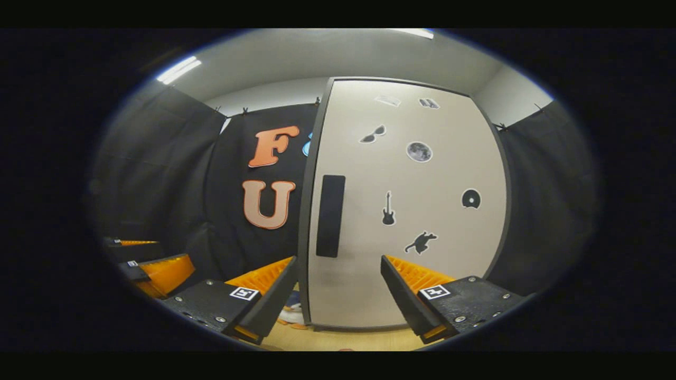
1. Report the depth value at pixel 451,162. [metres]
About 0.248 m.
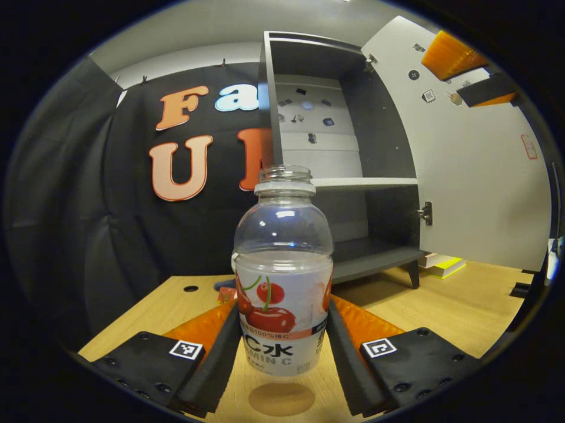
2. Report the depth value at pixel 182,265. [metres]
About 0.723 m.
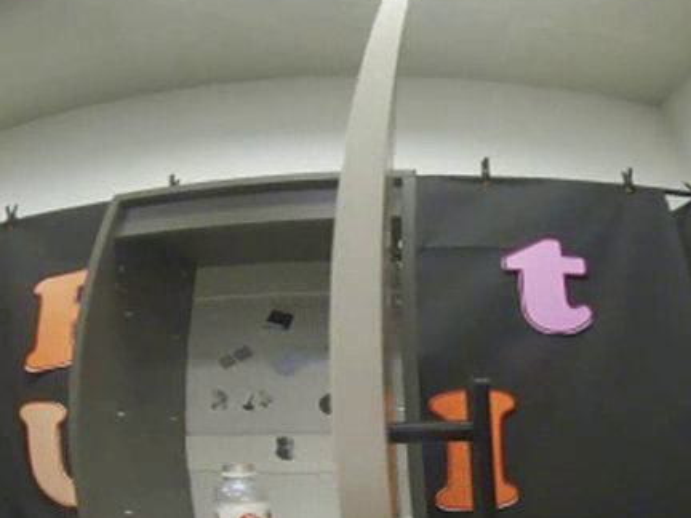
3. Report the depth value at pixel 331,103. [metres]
About 2.289 m.
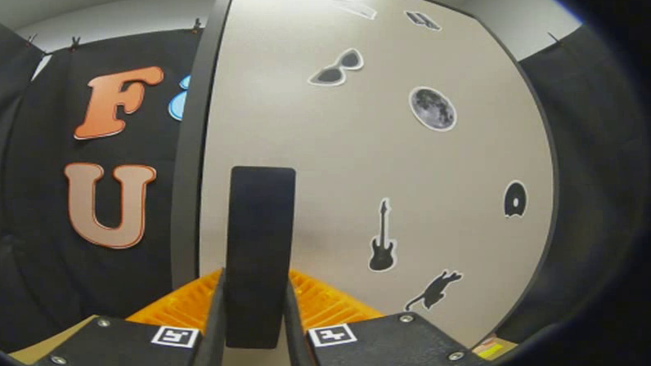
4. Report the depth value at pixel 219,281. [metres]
About 0.121 m.
